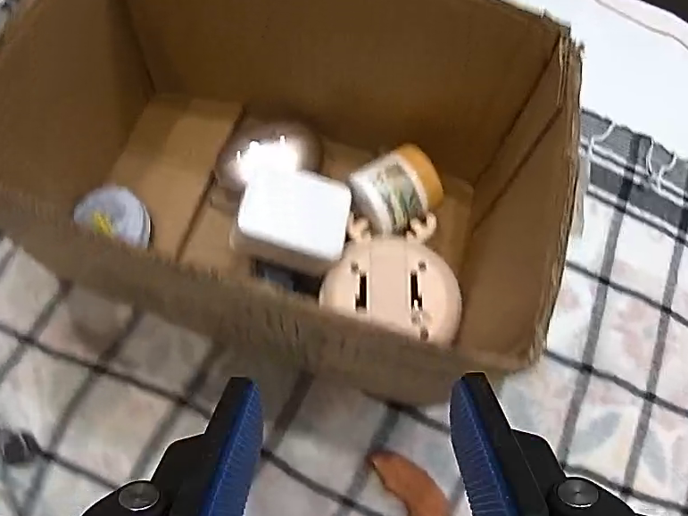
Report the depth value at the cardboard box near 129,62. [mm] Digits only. 295
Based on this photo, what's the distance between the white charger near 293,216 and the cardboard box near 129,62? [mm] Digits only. 143
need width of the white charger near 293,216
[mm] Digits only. 54
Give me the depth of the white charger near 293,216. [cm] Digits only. 26.6
